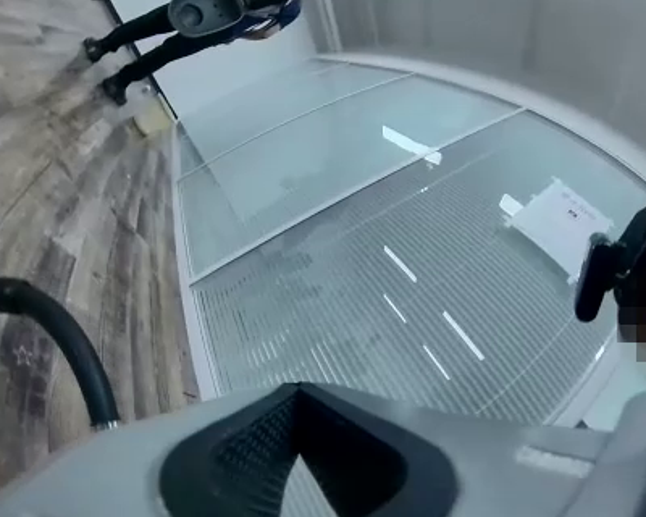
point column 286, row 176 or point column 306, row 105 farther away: point column 306, row 105
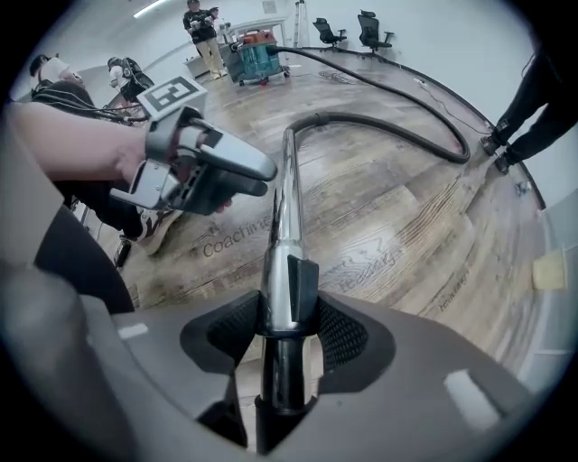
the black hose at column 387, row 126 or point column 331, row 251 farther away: black hose at column 387, row 126
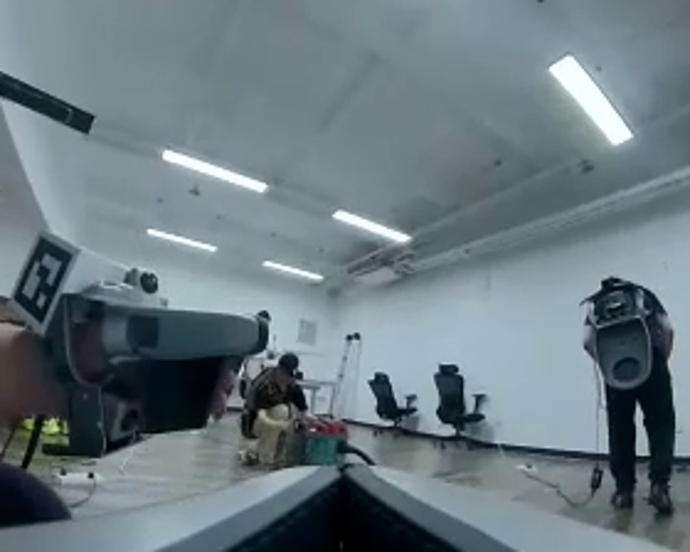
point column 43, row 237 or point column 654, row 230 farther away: point column 654, row 230
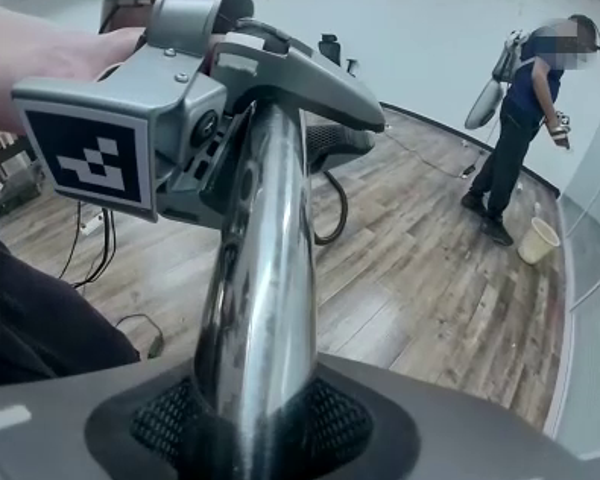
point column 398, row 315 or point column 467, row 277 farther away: point column 467, row 277
